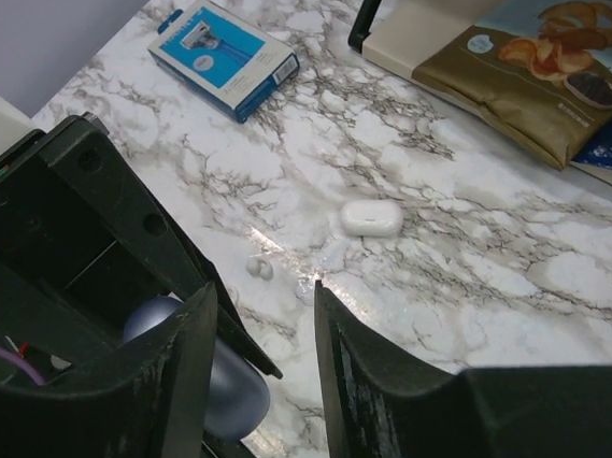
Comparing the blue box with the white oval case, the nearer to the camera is the white oval case.
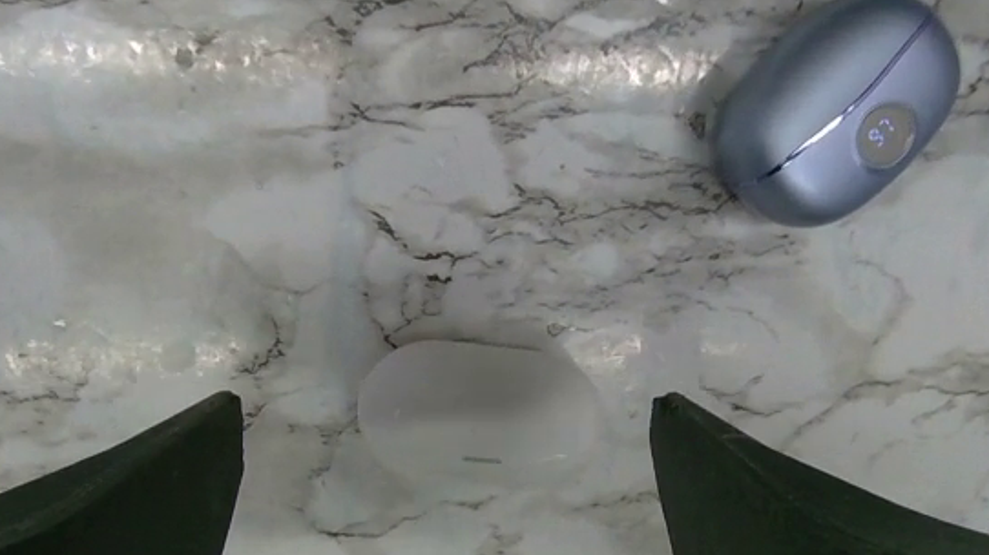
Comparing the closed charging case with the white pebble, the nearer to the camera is the closed charging case.
